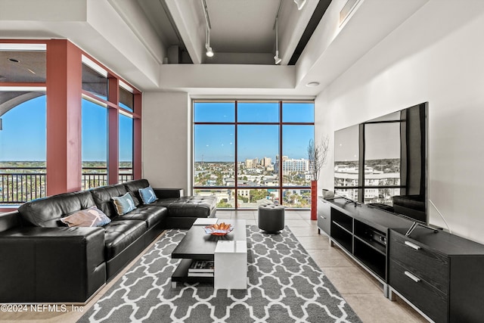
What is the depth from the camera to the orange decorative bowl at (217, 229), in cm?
287.9
